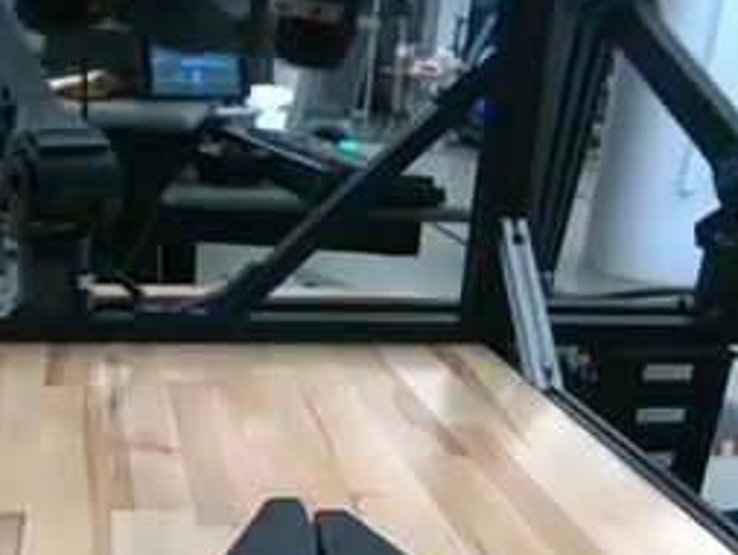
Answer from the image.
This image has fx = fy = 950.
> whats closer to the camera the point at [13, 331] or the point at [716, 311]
point at [13, 331]
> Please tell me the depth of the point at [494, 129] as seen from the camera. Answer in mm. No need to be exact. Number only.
746
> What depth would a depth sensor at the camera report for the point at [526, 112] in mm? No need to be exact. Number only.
743
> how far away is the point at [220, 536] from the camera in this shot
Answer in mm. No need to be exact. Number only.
444
